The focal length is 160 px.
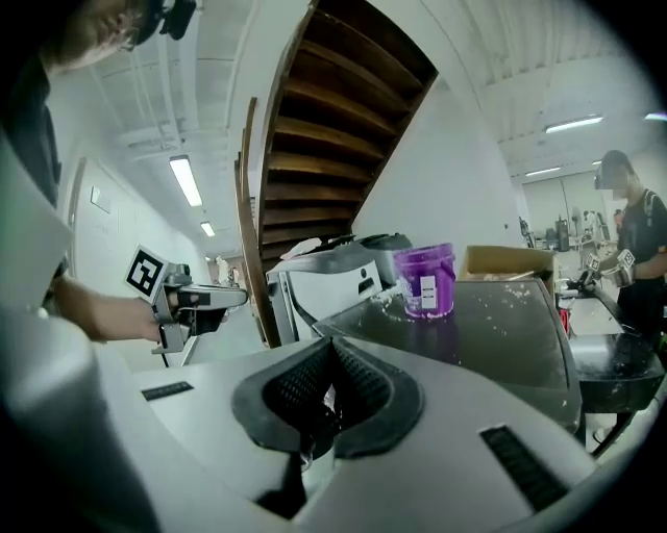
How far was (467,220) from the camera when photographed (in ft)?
3.550

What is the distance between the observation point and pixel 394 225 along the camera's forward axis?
1.614 meters

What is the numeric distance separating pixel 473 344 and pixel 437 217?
137.1 centimetres

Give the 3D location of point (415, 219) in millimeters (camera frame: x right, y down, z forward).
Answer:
(784, -430, 1428)

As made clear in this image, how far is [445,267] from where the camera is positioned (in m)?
0.329

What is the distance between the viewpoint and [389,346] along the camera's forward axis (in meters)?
0.294

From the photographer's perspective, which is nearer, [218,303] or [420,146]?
[218,303]

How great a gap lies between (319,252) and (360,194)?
4.320 feet

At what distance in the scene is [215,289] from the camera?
19.9cm

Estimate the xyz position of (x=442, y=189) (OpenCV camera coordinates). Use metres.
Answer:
(0.947, -0.646, 1.171)

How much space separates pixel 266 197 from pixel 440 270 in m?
1.302

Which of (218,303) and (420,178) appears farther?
(420,178)

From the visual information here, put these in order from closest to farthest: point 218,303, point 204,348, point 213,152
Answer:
point 218,303 < point 213,152 < point 204,348

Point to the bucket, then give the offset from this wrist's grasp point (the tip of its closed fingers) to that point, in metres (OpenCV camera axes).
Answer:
(425, 279), offset (0.221, -0.013, 0.237)

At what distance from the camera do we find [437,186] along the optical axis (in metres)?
1.194

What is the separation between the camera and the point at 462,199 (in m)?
1.072

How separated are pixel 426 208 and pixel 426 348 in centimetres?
142.8

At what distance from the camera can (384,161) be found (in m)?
1.466
